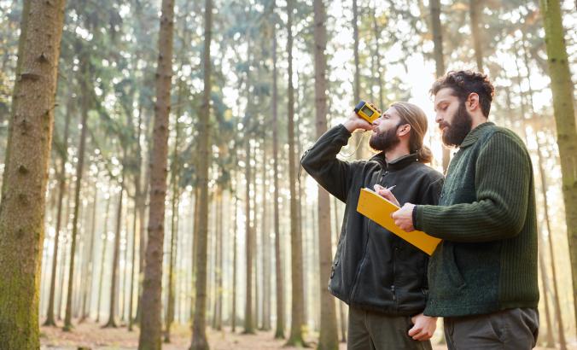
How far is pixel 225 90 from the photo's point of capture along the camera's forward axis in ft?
67.2

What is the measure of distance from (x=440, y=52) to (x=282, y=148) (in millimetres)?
15967

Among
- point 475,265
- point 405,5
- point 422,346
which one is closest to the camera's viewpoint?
point 475,265

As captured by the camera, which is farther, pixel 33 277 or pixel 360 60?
pixel 360 60

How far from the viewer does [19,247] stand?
4.79 metres

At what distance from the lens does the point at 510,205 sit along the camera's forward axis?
212 centimetres

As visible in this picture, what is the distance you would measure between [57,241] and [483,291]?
16.5 meters

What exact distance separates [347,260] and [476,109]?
1145 millimetres

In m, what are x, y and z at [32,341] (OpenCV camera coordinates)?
(-2.49, 1.61, 4.78)

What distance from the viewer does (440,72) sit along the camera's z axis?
909 cm

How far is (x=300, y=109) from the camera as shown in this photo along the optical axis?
67.5 feet

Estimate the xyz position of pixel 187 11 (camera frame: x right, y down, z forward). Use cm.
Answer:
(-388, -628, 1892)

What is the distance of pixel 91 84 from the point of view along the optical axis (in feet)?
46.1

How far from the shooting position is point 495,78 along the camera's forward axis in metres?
14.0

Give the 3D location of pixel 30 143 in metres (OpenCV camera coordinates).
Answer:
(-2.62, -0.32, 5.00)

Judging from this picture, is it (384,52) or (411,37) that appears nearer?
(411,37)

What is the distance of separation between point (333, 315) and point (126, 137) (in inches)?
377

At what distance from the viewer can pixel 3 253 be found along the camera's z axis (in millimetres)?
4742

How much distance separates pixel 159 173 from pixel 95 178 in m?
21.5

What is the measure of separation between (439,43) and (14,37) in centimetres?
1213

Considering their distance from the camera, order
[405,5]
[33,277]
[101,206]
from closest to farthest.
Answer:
[33,277] < [405,5] < [101,206]

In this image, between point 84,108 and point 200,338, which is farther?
point 84,108

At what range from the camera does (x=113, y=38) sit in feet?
45.0
